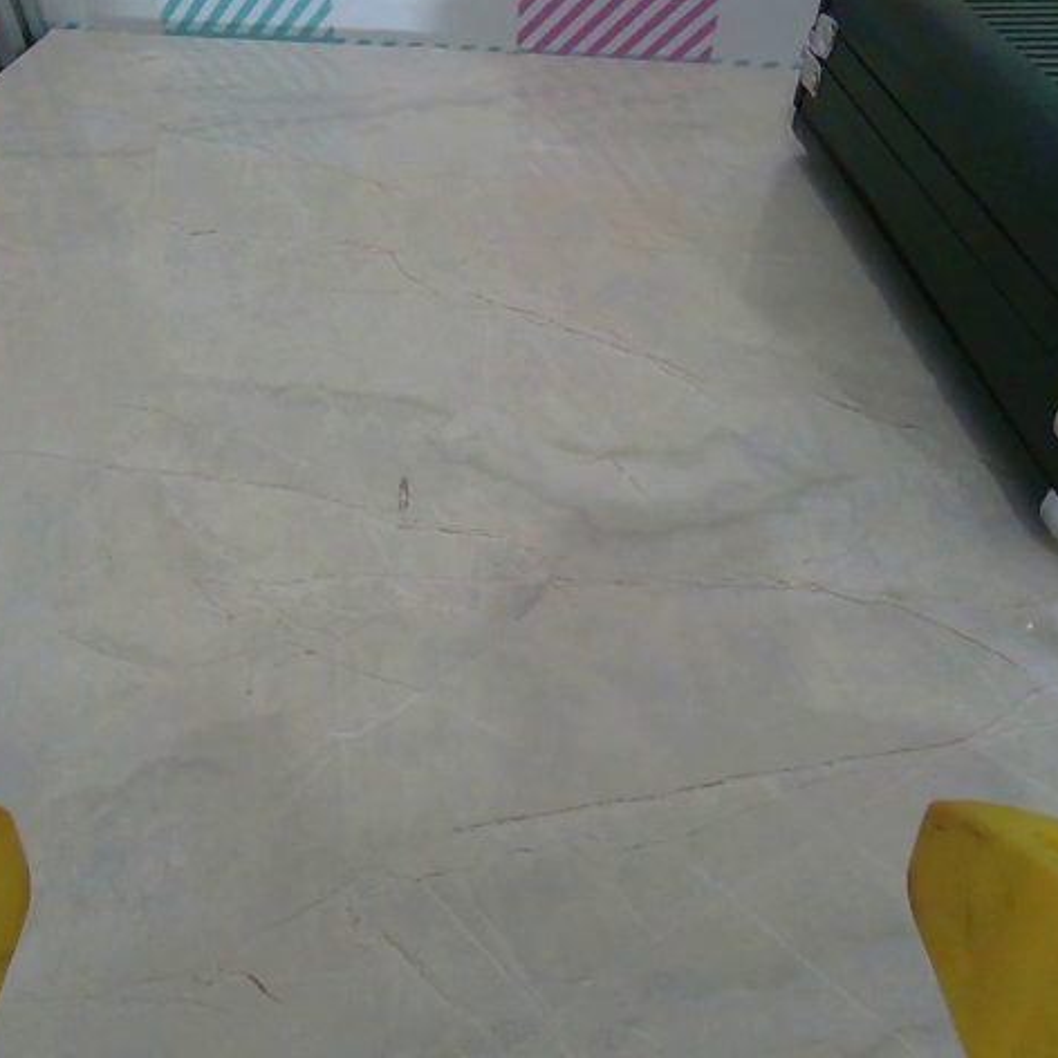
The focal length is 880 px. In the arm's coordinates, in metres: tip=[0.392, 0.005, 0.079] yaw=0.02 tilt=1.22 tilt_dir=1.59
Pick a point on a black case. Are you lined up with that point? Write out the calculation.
Black case: pixel (1000, 117)
Spot straight below the gripper: (460, 1011)
Error right in the picture ≈ 0.124 m
Error up in the picture ≈ 0.168 m
Picture right, in the arm's axes = (cos(yaw), sin(yaw)) = (cos(0.02), sin(0.02)) = (1.000, 0.020)
Picture up, in the arm's axes = (-sin(yaw), cos(yaw)) = (-0.020, 1.000)
Move = error right × picture right + error up × picture up = 0.124 × (1.000, 0.020) + 0.168 × (-0.020, 1.000) = (0.121, 0.170) m
Goal = tip + move = (0.392, 0.005) + (0.121, 0.170) = (0.513, 0.175) m
Length of the move = √(0.121² + 0.170²) = 0.209 m
Lined up (within 0.02 m)? 0.209 ≥ 0.02, so no
